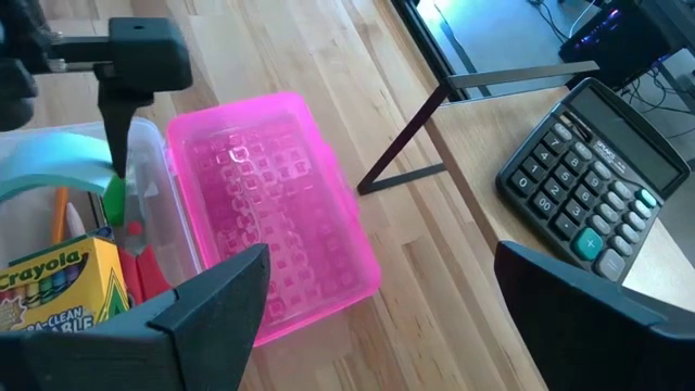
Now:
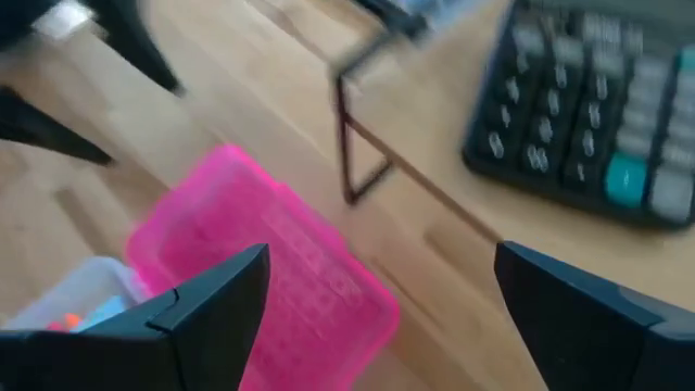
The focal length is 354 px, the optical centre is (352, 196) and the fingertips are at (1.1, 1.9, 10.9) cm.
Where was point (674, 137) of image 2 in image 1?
[624, 233]
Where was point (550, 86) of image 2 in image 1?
[565, 165]
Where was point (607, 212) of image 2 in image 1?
[571, 258]
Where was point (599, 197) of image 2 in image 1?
[571, 246]
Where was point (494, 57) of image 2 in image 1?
[539, 129]
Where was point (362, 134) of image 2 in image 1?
[430, 134]
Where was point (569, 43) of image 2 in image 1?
[585, 148]
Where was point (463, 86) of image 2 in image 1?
[506, 138]
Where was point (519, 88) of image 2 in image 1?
[548, 156]
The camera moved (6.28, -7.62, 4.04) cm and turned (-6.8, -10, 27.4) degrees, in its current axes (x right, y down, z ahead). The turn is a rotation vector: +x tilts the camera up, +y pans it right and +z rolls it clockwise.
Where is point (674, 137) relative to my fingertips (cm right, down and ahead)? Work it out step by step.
Same point in image 1: (624, 233)
Lens distortion: small
Without the rotation = (624, 233) rotated by (6.8, 10, -27.4) degrees = (715, 25)
Shift in y = 25 - 137 = -112 px
Pixels from centre = 25 - 196 = -171 px
Depth = (focal length * move down - pixels from centre * move ahead) / shift = (354 * (-7.62) - (-171) * 4.04) / (-112) = (-2697.48 - (-690.84)) / (-112) = -2006.64 / (-112) = 17.9 cm
Right of the camera: about 16.5 cm
Down from the camera: about -3.0 cm
Offset = (right, down, depth) - fingertips = (16.5, -3.0, 17.9) - (1.1, 1.9, 10.9) = (15.4, -4.9, 7.0) cm
Is that point where the fingertips would close? no
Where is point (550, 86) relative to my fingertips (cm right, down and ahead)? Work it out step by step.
Same point in image 1: (565, 165)
Lens distortion: small
Without the rotation = (565, 165) rotated by (6.8, 10, -27.4) degrees = (610, -11)
Shift in y = -11 - 86 = -97 px
Pixels from centre = -11 - 196 = -207 px
Depth = (focal length * move down - pixels from centre * move ahead) / shift = (354 * (-7.62) - (-207) * 4.04) / (-97) = (-2697.48 - (-836.28)) / (-97) = -1861.2 / (-97) = 19.2 cm
Right of the camera = (x - centre x) * depth / focal length = (550 - 352) * 19.2 / 354 = 10.7 cm
Down from the camera = (y - centre y) * depth / focal length = (86 - 196) * 19.2 / 354 = -6.0 cm
Offset = (right, down, depth) - fingertips = (10.7, -6.0, 19.2) - (1.1, 1.9, 10.9) = (9.6, -7.9, 8.3) cm
Is that point where the fingertips would close? no
